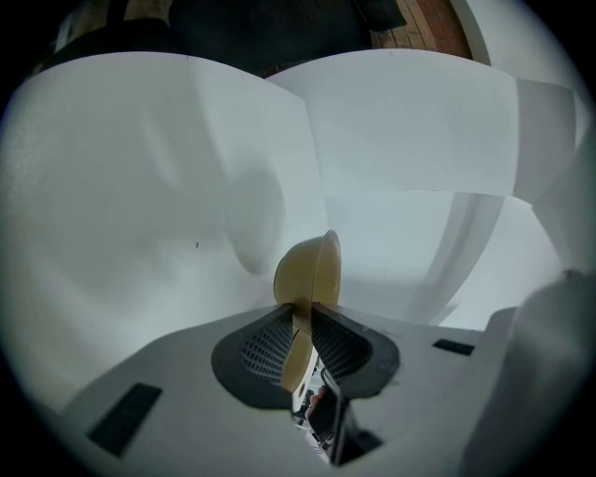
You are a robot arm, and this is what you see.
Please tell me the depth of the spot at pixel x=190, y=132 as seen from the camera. Roughly 80 millimeters.
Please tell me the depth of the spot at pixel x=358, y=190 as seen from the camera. Roughly 406 millimeters.
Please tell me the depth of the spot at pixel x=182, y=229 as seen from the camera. Roughly 88 millimeters.
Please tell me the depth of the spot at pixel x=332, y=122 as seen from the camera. Roughly 313 millimeters.
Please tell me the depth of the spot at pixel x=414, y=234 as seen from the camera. Roughly 570 millimeters.
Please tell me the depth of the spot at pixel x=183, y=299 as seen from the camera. Roughly 87 millimeters.
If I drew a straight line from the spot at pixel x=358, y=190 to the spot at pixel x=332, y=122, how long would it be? Just about 211 millimeters.
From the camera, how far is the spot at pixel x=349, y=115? Estimated at 288 millimeters.
